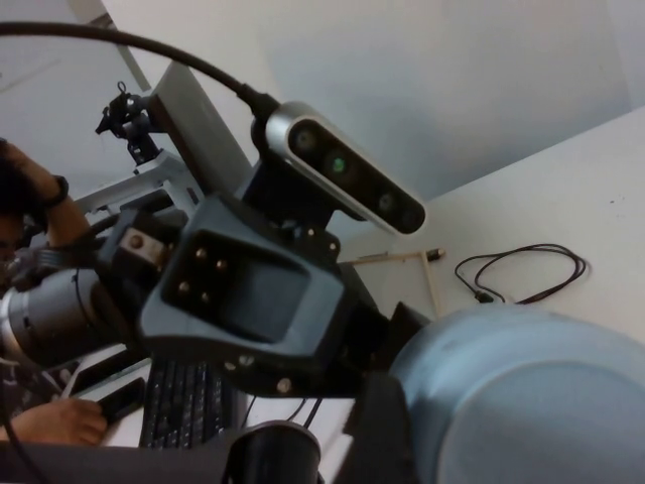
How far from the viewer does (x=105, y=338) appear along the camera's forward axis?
0.339 m

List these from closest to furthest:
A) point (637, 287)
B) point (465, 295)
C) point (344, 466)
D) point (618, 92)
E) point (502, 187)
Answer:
1. point (344, 466)
2. point (637, 287)
3. point (465, 295)
4. point (502, 187)
5. point (618, 92)

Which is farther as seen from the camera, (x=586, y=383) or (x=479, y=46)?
(x=479, y=46)

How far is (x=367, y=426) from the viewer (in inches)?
3.67

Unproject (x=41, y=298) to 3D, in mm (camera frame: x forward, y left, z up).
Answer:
(335, 151, -24)

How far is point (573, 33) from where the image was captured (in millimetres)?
1087

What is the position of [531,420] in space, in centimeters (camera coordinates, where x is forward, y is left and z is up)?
(10.6, -3.6, -2.9)

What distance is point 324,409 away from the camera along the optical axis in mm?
722

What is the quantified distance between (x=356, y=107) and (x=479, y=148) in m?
0.256

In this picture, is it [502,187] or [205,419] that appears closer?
[205,419]

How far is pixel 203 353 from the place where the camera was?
19.9 centimetres

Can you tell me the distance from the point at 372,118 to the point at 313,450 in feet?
2.630

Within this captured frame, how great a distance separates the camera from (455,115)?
1.152 metres

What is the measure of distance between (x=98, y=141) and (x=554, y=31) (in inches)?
46.56

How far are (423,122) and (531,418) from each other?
1.096m

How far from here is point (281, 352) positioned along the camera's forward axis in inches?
7.23

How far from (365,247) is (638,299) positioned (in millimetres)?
457

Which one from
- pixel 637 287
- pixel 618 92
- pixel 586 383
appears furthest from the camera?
pixel 618 92

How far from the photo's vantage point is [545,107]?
1156 mm

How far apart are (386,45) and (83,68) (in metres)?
0.900

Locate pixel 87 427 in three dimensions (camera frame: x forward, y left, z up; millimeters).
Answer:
(902, 341, -251)

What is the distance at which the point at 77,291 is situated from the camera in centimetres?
32.8

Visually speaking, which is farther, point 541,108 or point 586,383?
point 541,108
